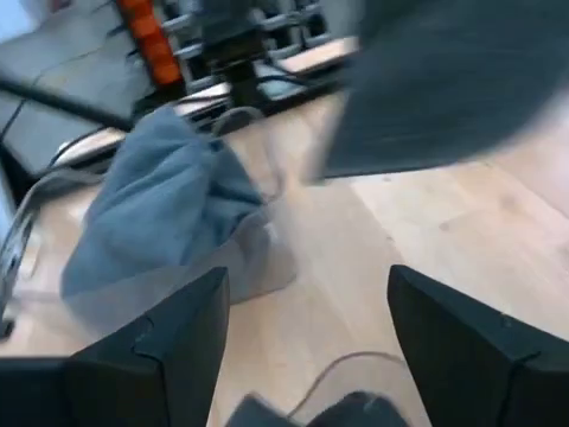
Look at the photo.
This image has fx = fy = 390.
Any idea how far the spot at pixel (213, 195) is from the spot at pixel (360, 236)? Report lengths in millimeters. 154 mm
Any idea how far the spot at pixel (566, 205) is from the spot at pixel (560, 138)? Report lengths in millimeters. 101 mm
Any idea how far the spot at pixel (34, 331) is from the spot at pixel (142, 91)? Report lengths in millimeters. 2568 mm
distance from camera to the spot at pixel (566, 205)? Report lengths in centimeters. 34.3 cm
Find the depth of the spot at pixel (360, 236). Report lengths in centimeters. 37.5 cm
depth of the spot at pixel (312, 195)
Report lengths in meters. 0.436 m
